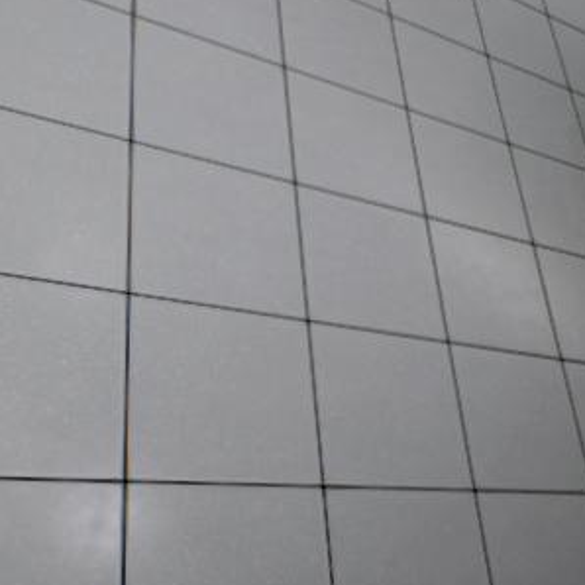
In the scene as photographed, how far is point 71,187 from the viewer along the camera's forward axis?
5.90 ft

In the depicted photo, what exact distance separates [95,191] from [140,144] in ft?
0.75

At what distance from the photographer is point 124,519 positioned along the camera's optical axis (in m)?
1.37

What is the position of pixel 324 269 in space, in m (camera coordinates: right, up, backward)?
(0.11, 0.05, -1.99)

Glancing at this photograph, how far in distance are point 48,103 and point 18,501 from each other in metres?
1.11

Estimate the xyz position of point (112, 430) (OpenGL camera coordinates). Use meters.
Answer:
(-0.42, -0.33, -1.48)

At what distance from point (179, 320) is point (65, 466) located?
1.58 ft

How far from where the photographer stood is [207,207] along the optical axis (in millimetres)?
1941

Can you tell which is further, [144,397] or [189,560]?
[144,397]

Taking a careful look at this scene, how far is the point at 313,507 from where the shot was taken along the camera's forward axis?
1.55 metres

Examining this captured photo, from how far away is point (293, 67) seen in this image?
2422 millimetres

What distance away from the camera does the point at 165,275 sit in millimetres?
1762

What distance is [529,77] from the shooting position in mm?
3087

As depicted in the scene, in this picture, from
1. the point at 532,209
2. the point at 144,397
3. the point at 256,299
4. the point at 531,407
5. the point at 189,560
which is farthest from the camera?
the point at 532,209

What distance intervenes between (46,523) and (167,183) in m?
1.01

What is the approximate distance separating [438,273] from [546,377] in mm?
529

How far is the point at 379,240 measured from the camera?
7.06ft

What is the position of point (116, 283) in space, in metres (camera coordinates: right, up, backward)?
(-0.44, 0.00, -1.69)

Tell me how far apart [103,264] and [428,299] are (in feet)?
3.35

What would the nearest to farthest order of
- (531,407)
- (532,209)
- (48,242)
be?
(48,242), (531,407), (532,209)

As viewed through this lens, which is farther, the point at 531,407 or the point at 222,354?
the point at 531,407

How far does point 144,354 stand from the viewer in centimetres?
161

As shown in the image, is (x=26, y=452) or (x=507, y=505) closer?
(x=26, y=452)
